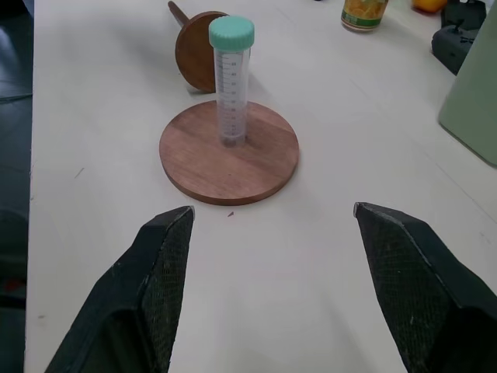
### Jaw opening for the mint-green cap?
About 33 millimeters

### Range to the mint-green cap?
About 216 millimeters

